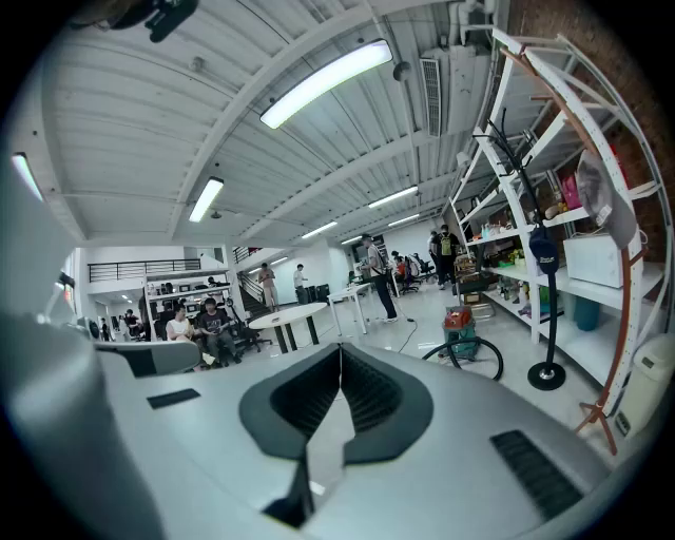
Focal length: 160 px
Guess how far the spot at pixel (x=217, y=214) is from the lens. About 242 centimetres
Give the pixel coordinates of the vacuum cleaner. (x=460, y=323)
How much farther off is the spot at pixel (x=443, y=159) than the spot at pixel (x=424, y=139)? About 90 centimetres
